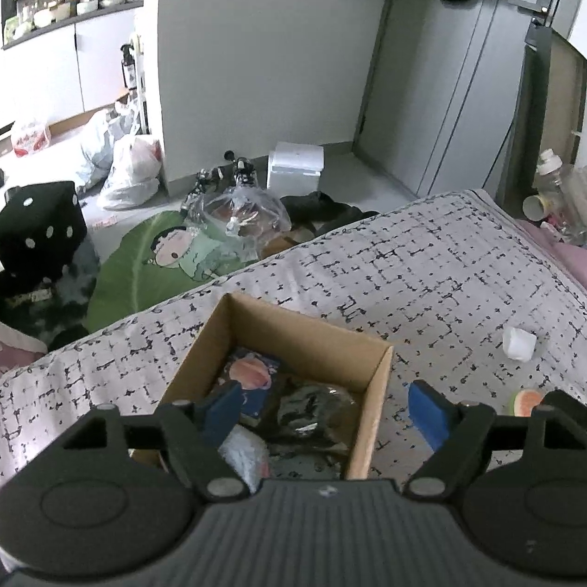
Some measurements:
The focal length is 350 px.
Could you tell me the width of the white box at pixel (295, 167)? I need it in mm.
Roughly 193 mm.
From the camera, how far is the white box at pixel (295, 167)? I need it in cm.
Maybe 118.3 cm.
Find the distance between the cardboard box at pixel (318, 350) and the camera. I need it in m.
About 0.305 m.
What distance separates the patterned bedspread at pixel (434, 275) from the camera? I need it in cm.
The patterned bedspread at pixel (434, 275) sits about 46.0 cm away.
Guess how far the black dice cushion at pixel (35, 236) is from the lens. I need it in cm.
Looks like 71.8 cm.
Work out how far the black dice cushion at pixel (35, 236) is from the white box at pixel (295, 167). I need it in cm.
91.7 cm or so.
